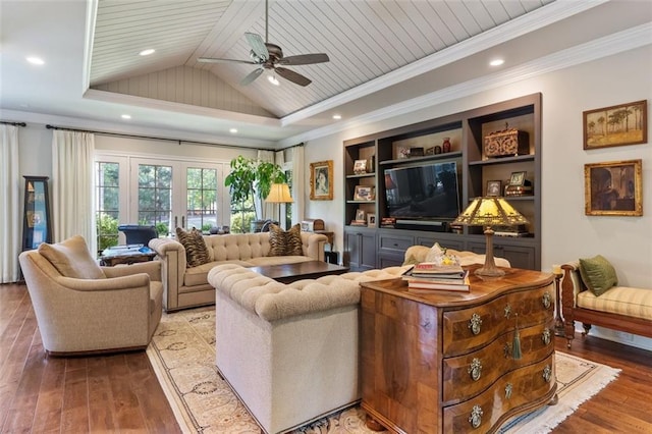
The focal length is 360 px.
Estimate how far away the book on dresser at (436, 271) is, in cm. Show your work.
Edges: (409, 270), (465, 272)
True size ~ 28.6 cm
Size in the image = sqrt((465 - 409)**2 + (272 - 270)**2) = 56 px
Depth = focal length * true size / size in the image = 360 * 28.6 / 56 = 183.9 cm
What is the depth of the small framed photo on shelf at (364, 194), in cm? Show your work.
Edges: (353, 193), (374, 193)
True size ~ 36.5 cm
Size in the image = 374 - 353 = 21 px
Depth = focal length * true size / size in the image = 360 * 36.5 / 21 = 625.7 cm
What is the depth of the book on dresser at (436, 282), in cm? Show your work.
Edges: (403, 277), (468, 279)
True size ~ 33.0 cm
Size in the image = sqrt((468 - 403)**2 + (279 - 277)**2) = 65 px
Depth = focal length * true size / size in the image = 360 * 33.0 / 65 = 182.8 cm
